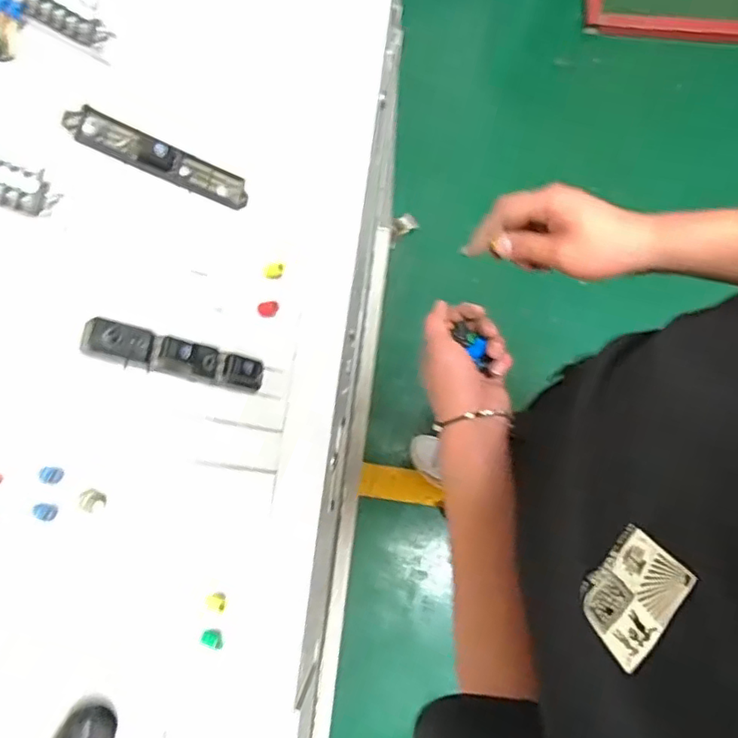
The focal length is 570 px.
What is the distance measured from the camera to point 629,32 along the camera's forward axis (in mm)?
1805

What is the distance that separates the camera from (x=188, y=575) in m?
0.45

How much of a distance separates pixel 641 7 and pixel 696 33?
427mm

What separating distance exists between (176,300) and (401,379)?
1.05m

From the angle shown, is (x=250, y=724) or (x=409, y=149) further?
(x=409, y=149)

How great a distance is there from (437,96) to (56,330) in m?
1.46

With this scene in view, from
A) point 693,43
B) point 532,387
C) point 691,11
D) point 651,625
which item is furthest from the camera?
point 691,11

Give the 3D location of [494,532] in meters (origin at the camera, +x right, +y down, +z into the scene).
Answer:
(0.099, 0.129, 0.456)

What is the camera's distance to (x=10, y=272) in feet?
1.26

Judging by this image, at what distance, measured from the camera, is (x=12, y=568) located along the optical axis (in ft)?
1.23

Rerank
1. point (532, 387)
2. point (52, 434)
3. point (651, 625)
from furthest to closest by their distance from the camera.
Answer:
point (532, 387)
point (52, 434)
point (651, 625)

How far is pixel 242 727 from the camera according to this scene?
1.576 feet

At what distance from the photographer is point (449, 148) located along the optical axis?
163.6cm

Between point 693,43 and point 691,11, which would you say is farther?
point 691,11

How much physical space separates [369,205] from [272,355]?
0.43 m

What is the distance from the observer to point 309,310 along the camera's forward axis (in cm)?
56.3

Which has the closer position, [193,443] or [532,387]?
[193,443]

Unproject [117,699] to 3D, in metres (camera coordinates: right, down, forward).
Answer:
(-0.185, 0.242, 0.423)

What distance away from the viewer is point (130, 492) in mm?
428

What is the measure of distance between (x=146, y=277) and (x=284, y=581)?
278mm

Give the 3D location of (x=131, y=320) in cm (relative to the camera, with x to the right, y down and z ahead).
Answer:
(-18.0, -3.7, 43.4)

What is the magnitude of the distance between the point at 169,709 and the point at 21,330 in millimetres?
305

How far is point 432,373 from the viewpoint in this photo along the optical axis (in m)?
0.50
